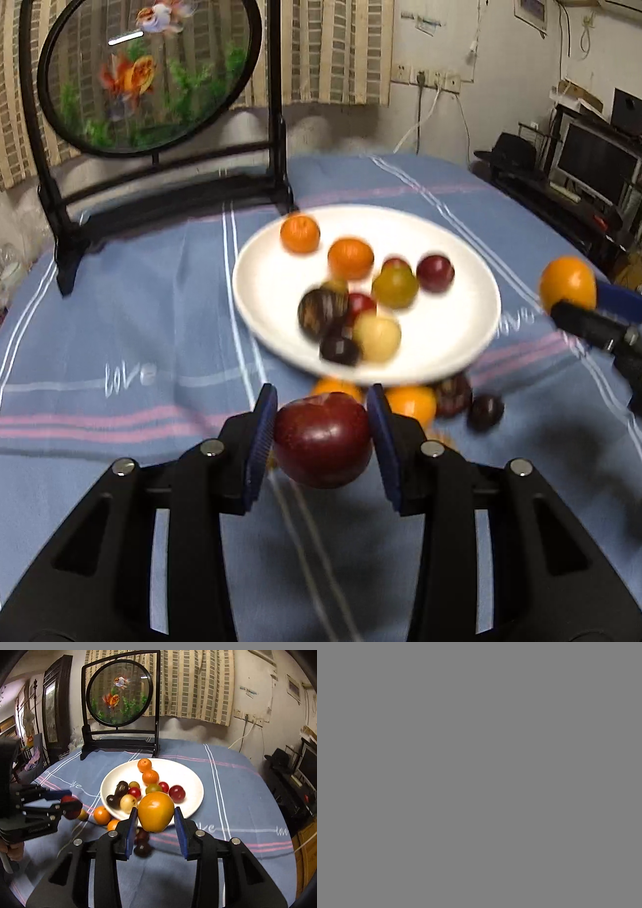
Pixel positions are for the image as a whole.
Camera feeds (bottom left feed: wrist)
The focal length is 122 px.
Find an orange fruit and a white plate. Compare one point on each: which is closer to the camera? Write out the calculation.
Orange fruit: at (156, 812), depth ≈ 10.9 cm
White plate: at (190, 777), depth ≈ 33.4 cm
Compare the depths: 10.9 < 33.4
Closer to the camera: orange fruit
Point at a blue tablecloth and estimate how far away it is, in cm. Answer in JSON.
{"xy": [238, 789], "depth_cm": 30.6}
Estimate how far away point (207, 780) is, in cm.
34.5
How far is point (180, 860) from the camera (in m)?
0.170
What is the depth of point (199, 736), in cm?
101.2
